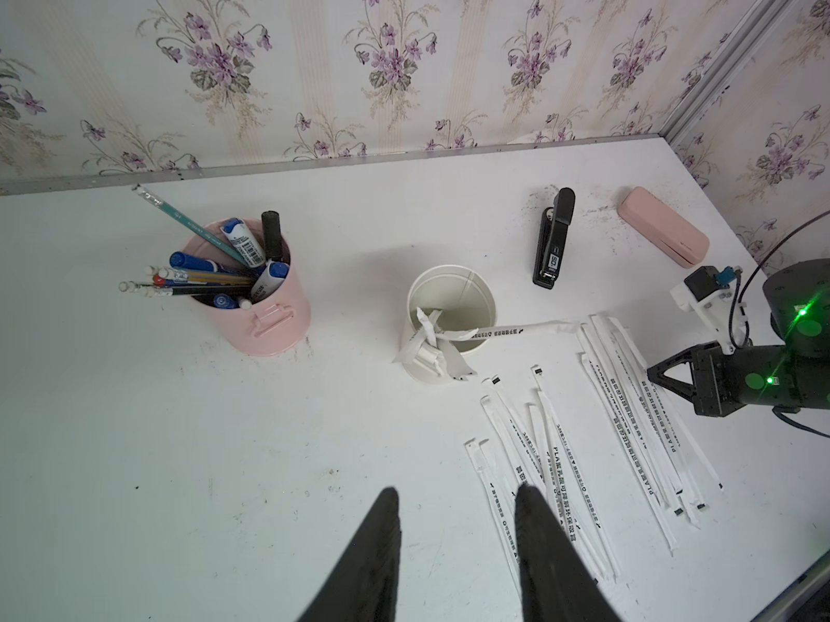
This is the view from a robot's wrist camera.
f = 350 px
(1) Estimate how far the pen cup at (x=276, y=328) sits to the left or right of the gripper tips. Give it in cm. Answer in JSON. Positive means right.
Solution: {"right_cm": -19.3}
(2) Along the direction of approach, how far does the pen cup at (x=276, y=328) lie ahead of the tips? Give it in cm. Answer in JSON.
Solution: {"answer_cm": 24.6}
